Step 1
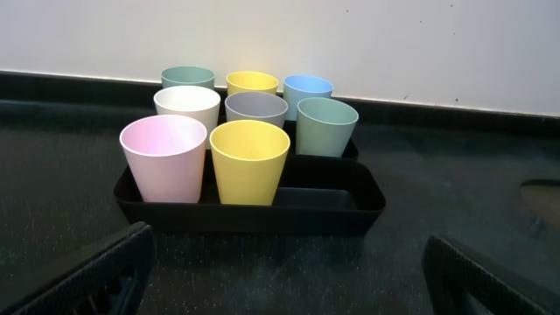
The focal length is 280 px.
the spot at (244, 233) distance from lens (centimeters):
28.4
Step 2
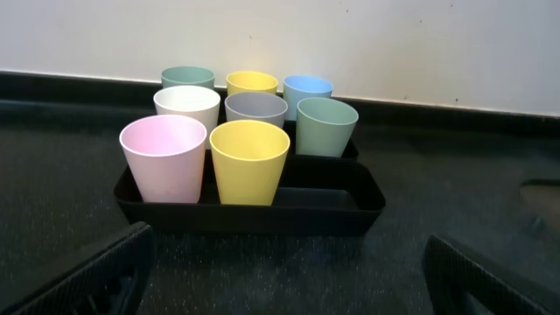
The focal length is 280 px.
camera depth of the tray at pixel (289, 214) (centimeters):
26.9
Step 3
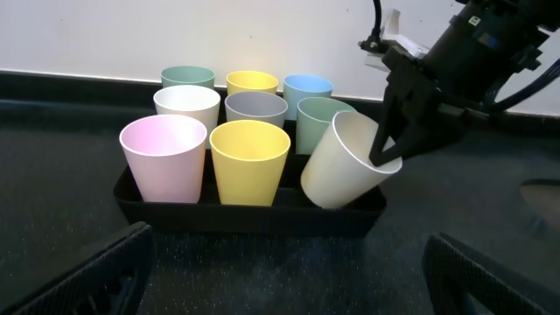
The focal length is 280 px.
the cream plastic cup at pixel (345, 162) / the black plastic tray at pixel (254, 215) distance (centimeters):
9.7
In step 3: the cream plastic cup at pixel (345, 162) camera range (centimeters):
24.5
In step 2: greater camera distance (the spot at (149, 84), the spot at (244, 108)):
spot at (149, 84)
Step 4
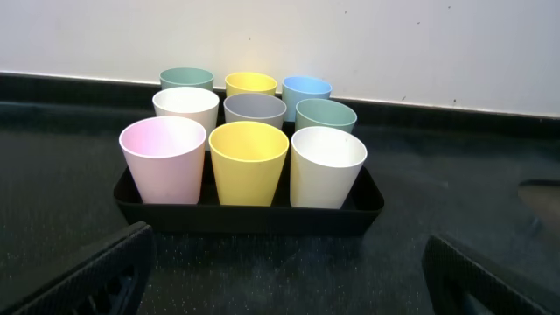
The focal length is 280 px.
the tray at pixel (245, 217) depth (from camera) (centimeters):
26.9
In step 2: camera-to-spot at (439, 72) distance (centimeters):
47.8
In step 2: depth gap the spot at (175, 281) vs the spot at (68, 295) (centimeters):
16.6
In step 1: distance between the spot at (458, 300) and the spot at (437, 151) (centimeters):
45.6
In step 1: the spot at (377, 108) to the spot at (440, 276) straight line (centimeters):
45.2
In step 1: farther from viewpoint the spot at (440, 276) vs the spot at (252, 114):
spot at (252, 114)
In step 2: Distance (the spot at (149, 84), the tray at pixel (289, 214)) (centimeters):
34.0
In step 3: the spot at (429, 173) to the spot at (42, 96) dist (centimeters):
62.3
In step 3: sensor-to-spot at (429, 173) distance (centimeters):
40.9
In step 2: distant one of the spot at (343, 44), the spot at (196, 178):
spot at (343, 44)
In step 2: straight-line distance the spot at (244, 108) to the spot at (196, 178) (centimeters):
12.6
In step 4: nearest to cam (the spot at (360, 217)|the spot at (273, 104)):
spot at (360, 217)
